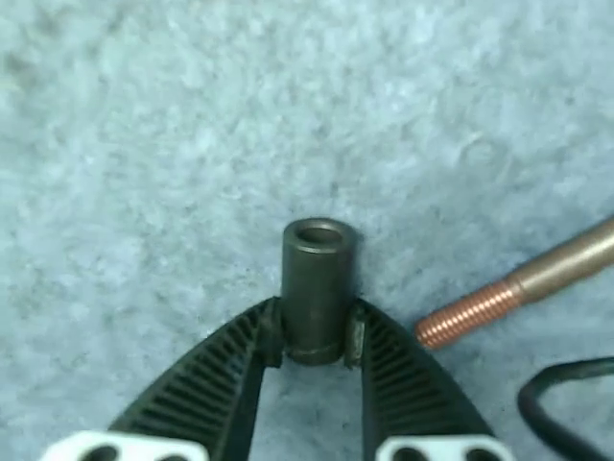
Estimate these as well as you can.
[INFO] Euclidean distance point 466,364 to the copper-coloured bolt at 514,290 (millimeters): 29
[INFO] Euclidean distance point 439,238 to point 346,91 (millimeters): 42
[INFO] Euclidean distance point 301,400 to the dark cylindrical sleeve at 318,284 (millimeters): 51
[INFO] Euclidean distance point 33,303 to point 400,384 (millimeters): 105
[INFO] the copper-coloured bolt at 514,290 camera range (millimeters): 106
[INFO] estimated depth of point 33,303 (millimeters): 124
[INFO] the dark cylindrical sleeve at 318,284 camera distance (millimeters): 98
